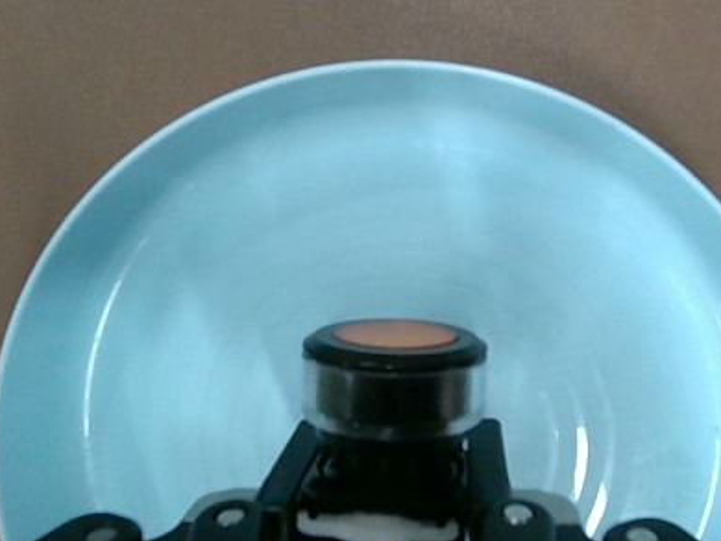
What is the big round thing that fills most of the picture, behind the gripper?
It's a light blue plate.
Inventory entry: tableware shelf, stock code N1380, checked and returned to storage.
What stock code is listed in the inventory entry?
The stock code listed is N1380.
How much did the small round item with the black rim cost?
I can't tell its price from the photo.
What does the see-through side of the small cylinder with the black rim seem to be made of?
It looks like clear plastic or glass.
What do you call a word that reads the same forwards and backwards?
It's called a palindrome.
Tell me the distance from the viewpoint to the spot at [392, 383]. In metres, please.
about 0.12m
